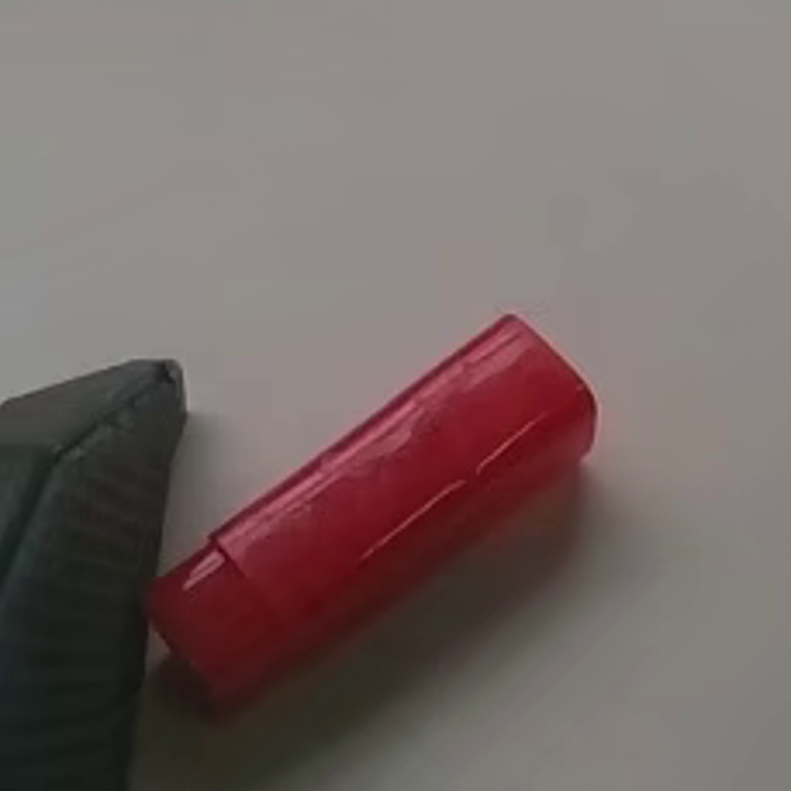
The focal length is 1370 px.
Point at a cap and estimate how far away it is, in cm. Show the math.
Pixel: (374, 512)
Edge pixels: (177, 662), (575, 370)
Size in the image = √((575 − 177)² + (662 − 370)²) = 494 px
Real size ≈ 3.3 cm
Depth = focal length × real size / size in the image = 1370 × 3.3 / 494 = 9.2 cm
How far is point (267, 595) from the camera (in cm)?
8.8
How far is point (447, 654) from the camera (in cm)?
9.5
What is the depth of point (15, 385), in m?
0.103
